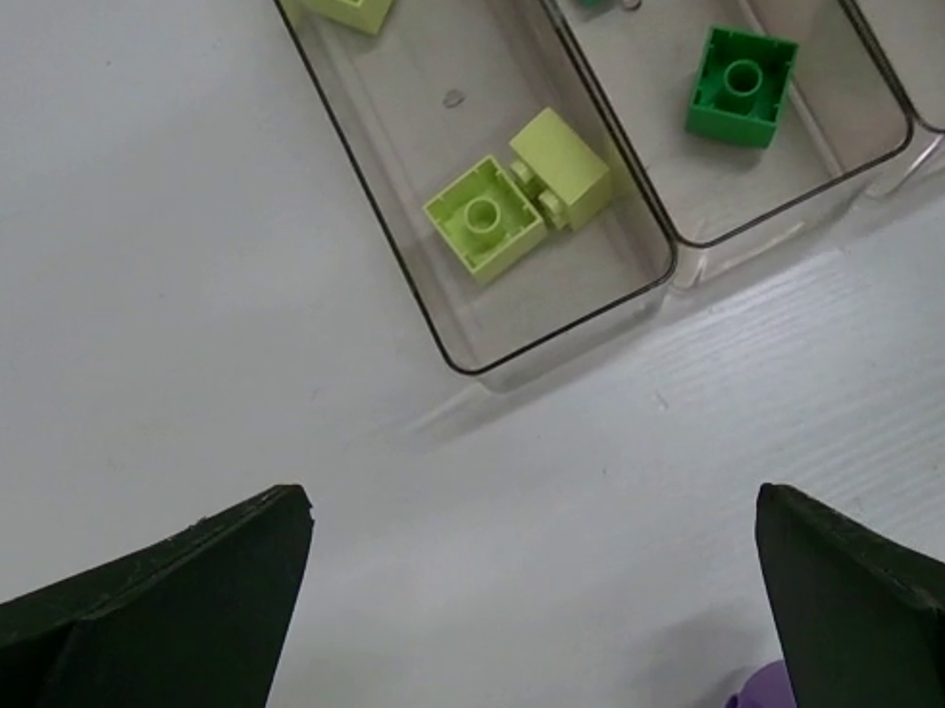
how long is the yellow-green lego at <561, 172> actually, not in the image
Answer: approximately 0.041 metres
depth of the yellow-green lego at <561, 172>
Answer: approximately 0.257 metres
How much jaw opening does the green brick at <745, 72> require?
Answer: approximately 0.032 metres
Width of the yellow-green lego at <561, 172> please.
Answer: approximately 0.028 metres
